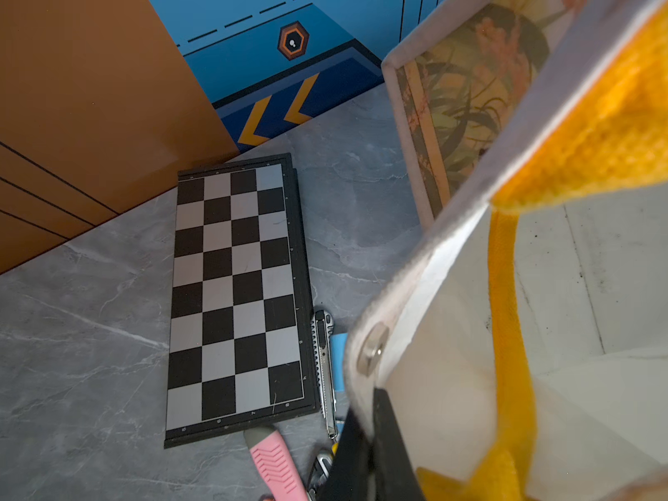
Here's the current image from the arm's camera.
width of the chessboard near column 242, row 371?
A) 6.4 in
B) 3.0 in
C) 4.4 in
A) 6.4 in
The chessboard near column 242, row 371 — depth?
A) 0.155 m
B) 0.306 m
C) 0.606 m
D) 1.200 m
B) 0.306 m
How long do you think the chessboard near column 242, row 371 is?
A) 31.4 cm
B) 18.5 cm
A) 31.4 cm
